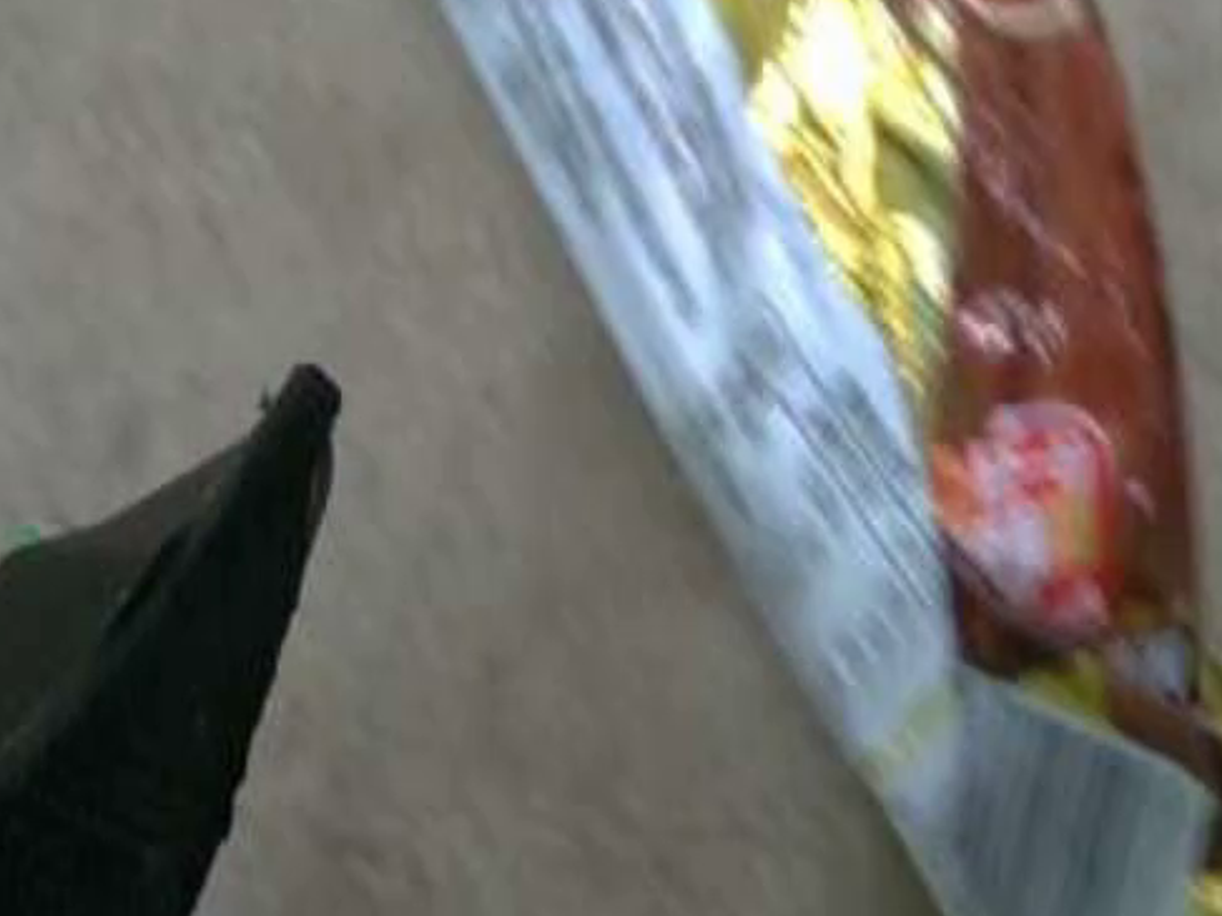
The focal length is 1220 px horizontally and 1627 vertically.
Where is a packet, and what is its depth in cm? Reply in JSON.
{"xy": [776, 16], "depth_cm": 13.3}
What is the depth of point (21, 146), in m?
0.151
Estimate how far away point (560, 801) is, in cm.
14.4
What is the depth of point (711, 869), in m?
0.145
